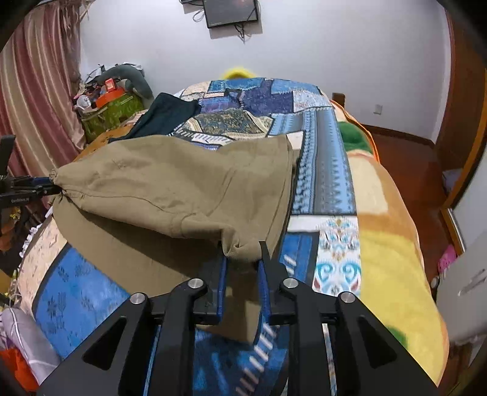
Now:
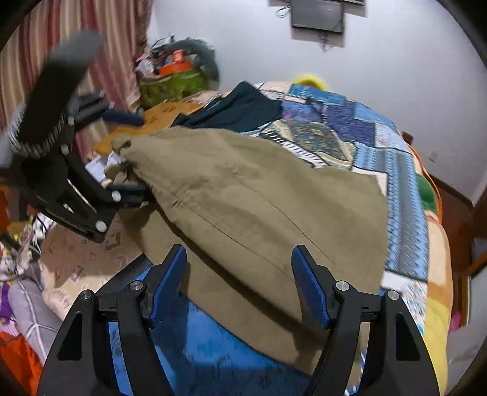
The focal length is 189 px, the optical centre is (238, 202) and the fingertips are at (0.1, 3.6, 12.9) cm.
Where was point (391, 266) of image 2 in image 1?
[304, 210]
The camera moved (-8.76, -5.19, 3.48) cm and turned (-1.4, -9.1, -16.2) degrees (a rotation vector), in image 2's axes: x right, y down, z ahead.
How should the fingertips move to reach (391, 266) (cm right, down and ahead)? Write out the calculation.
Same point in image 1: (304, 210)
Lens distortion: too large to triangulate
Depth ≈ 17.3 cm
Right of the camera ≈ 19.9 cm
Down from the camera ≈ 8.4 cm
From the fingertips = (right, down, depth) - fingertips = (19.9, 8.4, 17.3) - (0.1, 3.6, 12.9) = (19.8, 4.8, 4.4) cm
Between the fingers? no
